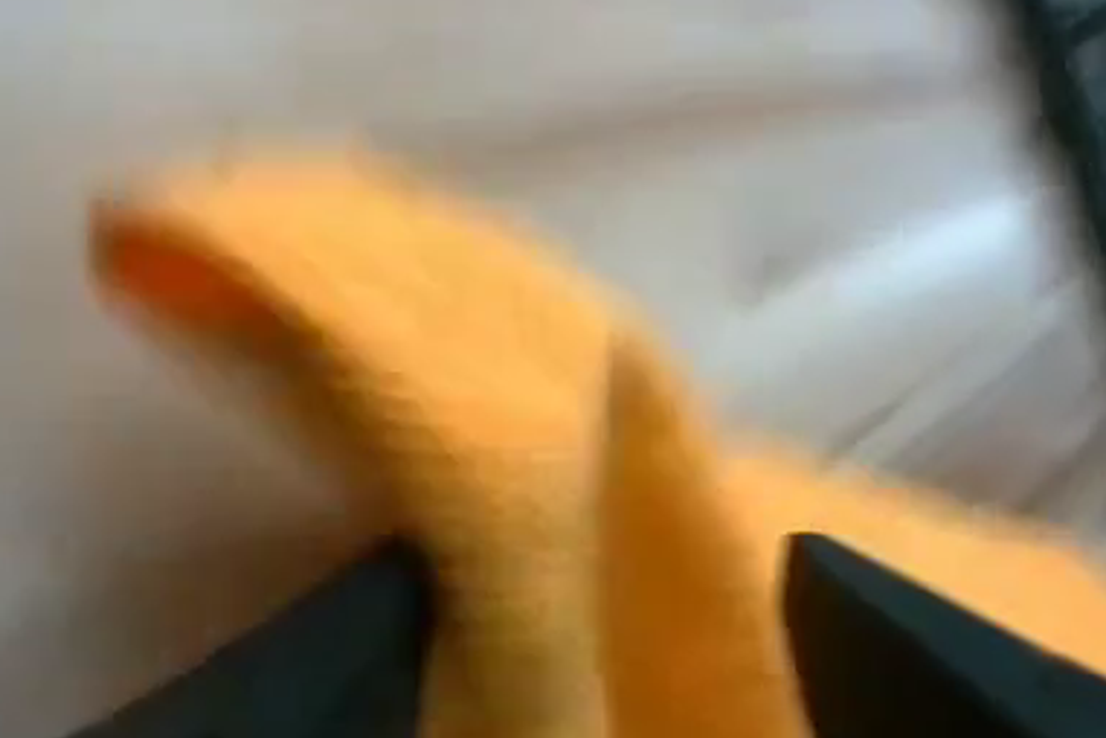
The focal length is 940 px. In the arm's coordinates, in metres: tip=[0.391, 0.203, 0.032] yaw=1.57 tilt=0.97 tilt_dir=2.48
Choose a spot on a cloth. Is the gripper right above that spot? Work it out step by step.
Cloth: at (506, 379)
Spot straight below the gripper: (586, 585)
Gap right in the picture ≈ -0.013 m
Gap up in the picture ≈ 0.024 m
Picture right, in the arm's axes = (cos(yaw), sin(yaw)) = (cos(1.57), sin(1.57)) = (0.001, 1.000)
Picture up, in the arm's axes = (-sin(yaw), cos(yaw)) = (-1.000, 0.001)
Move = gap right · picture right + gap up · picture up = -0.013 · (0.001, 1.000) + 0.024 · (-1.000, 0.001) = (-0.024, -0.013) m
Goal = tip + move = (0.391, 0.203) + (-0.024, -0.013) = (0.367, 0.190) m
Length of the move = √((-0.024)² + (-0.013)²) = 0.027 m
Lined up (within 0.02 m)? 0.027 ≥ 0.02, so no
